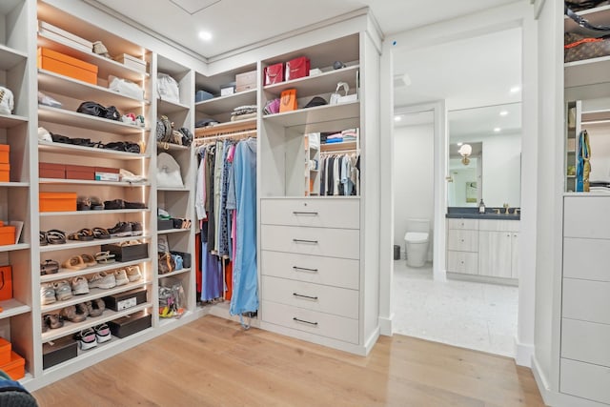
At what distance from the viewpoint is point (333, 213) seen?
219cm

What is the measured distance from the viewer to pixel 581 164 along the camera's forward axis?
1604mm

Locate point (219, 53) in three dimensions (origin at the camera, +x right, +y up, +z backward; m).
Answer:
(-0.80, 1.41, -2.72)

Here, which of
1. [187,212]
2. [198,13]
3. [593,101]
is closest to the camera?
[593,101]

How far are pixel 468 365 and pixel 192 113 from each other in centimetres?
301

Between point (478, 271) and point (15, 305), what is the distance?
4644 mm

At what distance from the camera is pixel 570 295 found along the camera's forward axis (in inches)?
59.6

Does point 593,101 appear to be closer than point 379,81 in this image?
Yes

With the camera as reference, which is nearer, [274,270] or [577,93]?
[577,93]

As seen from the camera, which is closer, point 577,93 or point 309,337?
point 577,93

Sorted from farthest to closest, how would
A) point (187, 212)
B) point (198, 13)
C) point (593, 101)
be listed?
point (187, 212) > point (198, 13) > point (593, 101)

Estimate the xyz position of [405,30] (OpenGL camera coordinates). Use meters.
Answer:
(0.81, 1.39, -2.33)

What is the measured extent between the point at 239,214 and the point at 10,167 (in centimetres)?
149

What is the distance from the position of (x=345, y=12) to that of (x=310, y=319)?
2.32 meters

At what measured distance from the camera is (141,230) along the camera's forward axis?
7.96 feet

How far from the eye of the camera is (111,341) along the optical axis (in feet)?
7.08

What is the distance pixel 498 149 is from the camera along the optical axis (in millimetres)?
4410

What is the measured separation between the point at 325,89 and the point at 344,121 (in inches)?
12.9

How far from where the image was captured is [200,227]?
9.05 ft

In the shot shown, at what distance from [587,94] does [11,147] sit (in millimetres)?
3574

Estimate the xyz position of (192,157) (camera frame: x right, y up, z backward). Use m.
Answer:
(-1.06, 0.43, -2.71)

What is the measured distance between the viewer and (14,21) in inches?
69.5

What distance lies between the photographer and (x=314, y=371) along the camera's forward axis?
1918 millimetres
